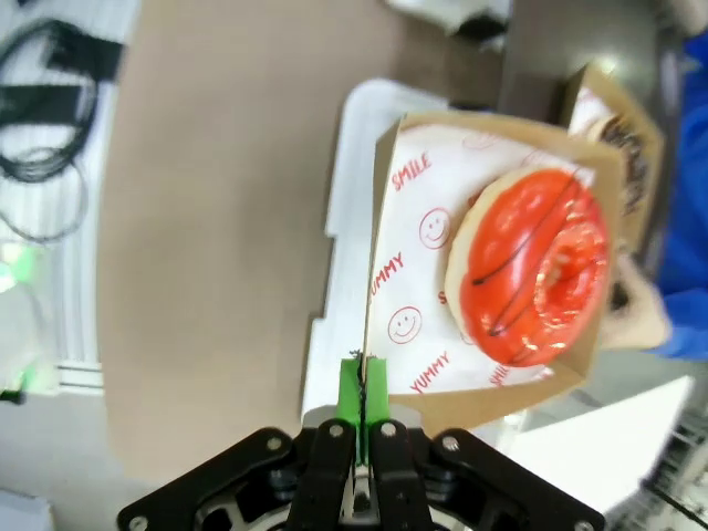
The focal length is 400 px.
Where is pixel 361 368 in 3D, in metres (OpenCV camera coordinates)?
(0.002, 0.033, 0.137)

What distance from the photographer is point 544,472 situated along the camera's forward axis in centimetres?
86.9

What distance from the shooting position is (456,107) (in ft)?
1.444

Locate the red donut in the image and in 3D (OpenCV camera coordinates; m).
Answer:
(540, 266), at (0.073, -0.003, 0.147)

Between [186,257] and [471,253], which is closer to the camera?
[471,253]

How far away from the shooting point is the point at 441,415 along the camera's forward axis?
174 mm

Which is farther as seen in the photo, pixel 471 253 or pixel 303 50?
pixel 303 50

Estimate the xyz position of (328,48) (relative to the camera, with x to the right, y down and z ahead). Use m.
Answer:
(-0.031, -0.259, 0.408)

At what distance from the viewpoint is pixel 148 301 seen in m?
0.407

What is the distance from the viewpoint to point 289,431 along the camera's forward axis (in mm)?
517

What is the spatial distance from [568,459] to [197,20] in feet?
3.985

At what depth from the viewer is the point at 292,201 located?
17.36 inches

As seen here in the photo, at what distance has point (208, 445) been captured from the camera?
476mm

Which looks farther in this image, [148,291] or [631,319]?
[148,291]

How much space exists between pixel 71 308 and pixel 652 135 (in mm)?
782

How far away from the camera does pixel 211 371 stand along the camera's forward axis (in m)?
0.454

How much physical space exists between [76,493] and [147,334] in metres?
1.505

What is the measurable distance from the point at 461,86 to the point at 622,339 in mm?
370
